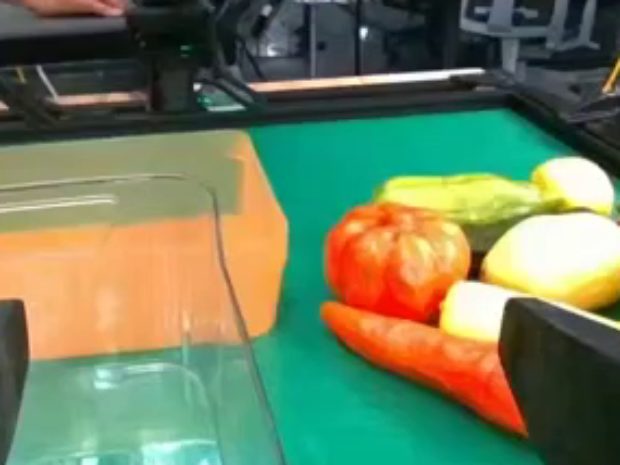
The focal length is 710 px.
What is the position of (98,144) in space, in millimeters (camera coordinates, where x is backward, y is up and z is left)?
(-513, 66, 159)

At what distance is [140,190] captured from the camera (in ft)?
1.151

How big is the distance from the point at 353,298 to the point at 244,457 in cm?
11.3

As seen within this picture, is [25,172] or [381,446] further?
[25,172]

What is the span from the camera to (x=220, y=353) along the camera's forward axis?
384mm

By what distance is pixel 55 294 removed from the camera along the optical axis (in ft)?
1.176

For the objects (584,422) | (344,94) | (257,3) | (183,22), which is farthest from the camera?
(344,94)

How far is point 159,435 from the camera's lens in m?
0.332

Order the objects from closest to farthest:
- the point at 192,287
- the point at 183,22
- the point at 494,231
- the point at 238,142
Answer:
the point at 192,287, the point at 494,231, the point at 238,142, the point at 183,22

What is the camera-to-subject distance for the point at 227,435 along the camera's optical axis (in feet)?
1.097

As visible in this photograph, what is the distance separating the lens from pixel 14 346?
0.094 meters

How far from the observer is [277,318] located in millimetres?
426

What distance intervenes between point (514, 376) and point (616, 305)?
33.8 cm

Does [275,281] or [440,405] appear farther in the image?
[275,281]

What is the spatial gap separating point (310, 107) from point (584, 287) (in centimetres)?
44.4

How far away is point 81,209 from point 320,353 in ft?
0.497

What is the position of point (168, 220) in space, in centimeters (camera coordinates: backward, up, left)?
(-35.0, 0.6, 7.2)

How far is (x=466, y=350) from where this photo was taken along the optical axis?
349mm

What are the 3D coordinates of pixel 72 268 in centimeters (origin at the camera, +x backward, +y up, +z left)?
(-35.3, -1.9, 12.3)

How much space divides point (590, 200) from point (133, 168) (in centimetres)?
31.9

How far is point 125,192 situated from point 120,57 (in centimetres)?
77.6

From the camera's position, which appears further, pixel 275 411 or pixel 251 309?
pixel 251 309

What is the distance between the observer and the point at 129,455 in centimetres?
32.1
